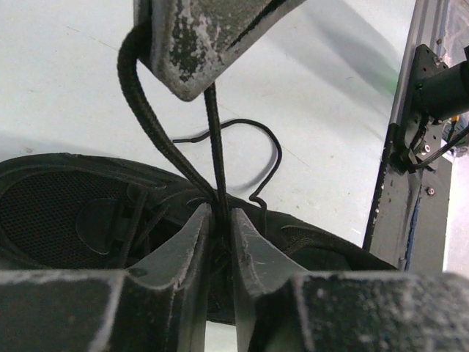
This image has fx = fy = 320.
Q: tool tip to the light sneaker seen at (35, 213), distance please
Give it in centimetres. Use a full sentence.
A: From the end effector fingertips to the light sneaker seen at (35, 213) it is 9.6 centimeters.
